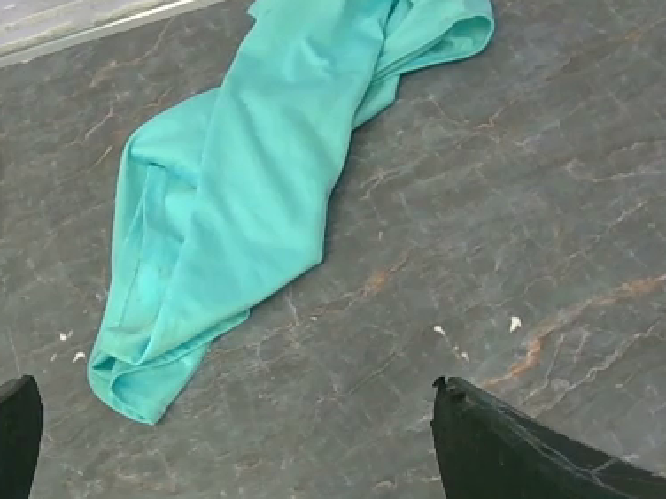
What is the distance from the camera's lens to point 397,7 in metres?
0.59

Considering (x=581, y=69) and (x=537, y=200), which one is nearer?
(x=537, y=200)

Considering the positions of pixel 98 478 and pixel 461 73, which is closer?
pixel 98 478

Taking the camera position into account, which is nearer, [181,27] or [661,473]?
[661,473]

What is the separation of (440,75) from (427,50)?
0.02 metres

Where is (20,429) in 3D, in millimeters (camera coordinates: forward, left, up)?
(127, 61, -35)

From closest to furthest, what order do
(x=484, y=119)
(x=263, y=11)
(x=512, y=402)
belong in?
(x=512, y=402) → (x=484, y=119) → (x=263, y=11)

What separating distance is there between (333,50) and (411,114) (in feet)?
0.27

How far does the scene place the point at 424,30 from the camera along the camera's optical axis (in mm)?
572

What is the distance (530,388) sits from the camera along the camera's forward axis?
1.434ft

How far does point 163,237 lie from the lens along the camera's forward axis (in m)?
0.52

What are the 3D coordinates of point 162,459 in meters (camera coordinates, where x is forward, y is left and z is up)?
(0.454, 0.117, -0.144)

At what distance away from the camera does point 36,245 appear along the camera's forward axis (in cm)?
57.0

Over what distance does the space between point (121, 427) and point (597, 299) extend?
33.0 centimetres

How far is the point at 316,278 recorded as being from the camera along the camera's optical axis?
503mm

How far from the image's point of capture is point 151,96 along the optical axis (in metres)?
0.63

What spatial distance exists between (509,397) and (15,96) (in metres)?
0.55

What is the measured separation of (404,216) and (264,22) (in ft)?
0.69

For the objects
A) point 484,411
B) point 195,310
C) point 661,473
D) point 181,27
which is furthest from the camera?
point 181,27

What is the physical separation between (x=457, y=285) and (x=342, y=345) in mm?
87

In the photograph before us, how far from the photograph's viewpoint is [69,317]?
0.53 metres

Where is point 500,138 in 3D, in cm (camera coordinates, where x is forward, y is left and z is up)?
(53.5, -12.1, 8.0)

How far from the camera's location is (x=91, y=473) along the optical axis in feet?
1.50
